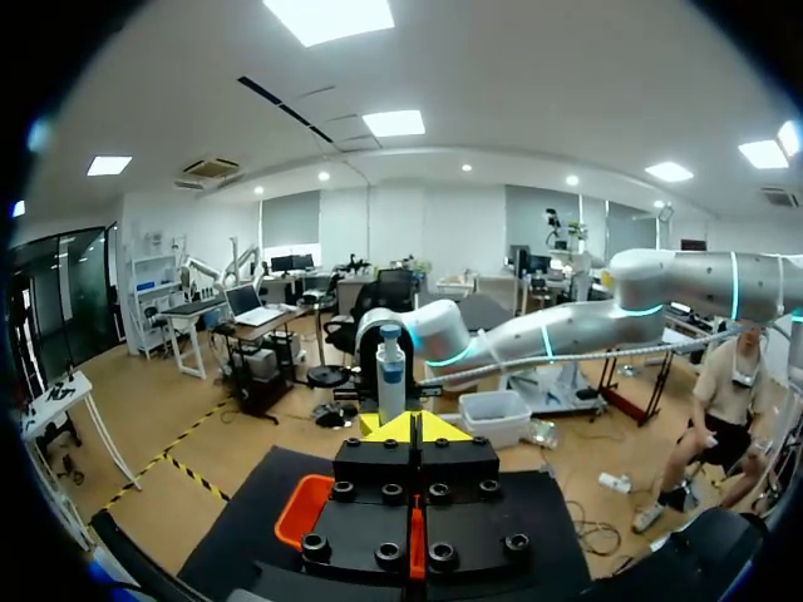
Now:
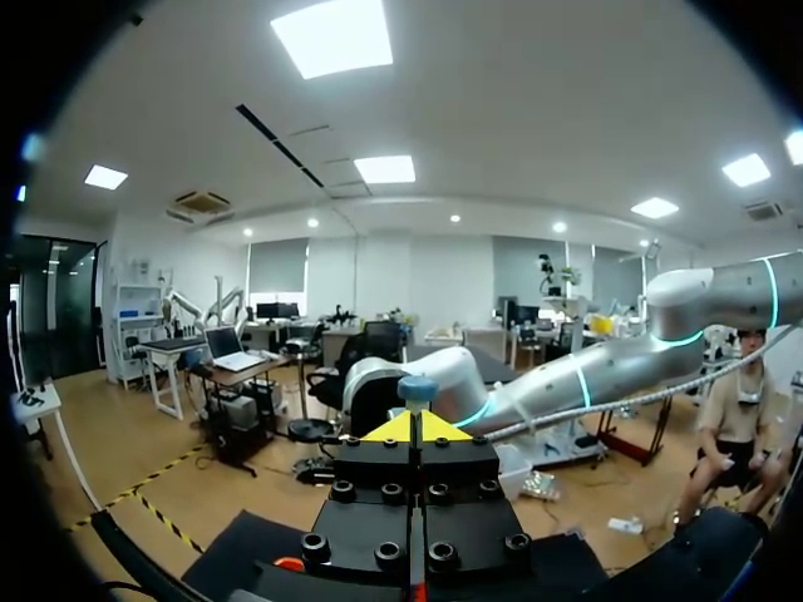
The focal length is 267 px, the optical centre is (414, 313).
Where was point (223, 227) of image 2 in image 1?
[234, 188]
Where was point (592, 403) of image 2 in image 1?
[554, 353]
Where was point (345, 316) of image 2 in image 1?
[359, 265]
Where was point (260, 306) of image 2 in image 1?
[274, 260]
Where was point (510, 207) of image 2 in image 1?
[521, 159]
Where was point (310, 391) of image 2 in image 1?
[327, 339]
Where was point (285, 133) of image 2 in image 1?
[290, 97]
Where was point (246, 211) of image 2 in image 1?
[256, 171]
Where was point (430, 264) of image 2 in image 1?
[443, 211]
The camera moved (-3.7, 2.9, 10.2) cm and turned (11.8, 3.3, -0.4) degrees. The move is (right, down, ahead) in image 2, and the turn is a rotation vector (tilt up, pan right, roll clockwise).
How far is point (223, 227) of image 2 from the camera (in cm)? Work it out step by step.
Match in image 1: (234, 188)
Lens distortion: too large to triangulate
Depth ≈ 354.9 cm
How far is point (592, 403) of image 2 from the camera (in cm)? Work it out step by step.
Match in image 1: (554, 353)
Lens distortion: too large to triangulate
Depth ≈ 29.5 cm
